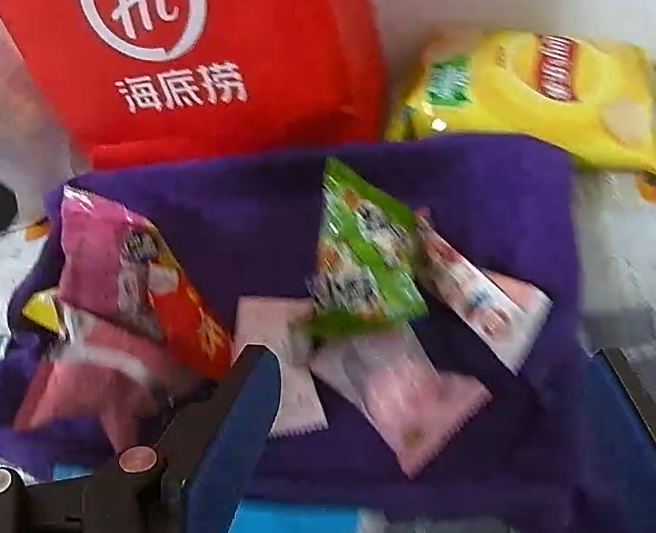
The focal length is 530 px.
Prompt: how far away is the green packet located at [364, 252] from the camera in this shot
[cm] Answer in JSON.
Response: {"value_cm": 23.0}

Prompt: Give me the range from the camera to the red foil packet located at [188, 320]. [cm] Answer in JSON.
Response: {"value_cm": 26.4}

Prompt: The spot at pixel [484, 428] and the spot at pixel [441, 257]: which of them is farther from the lens? Answer in JSON.
Response: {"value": "spot at pixel [441, 257]"}

Prompt: At what distance from the camera does the spot at pixel [205, 197] appear? [cm] Answer in JSON.
Response: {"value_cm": 35.6}

Prompt: please estimate depth for the spot at pixel [89, 172]
[cm] Answer in JSON.
Response: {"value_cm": 37.4}

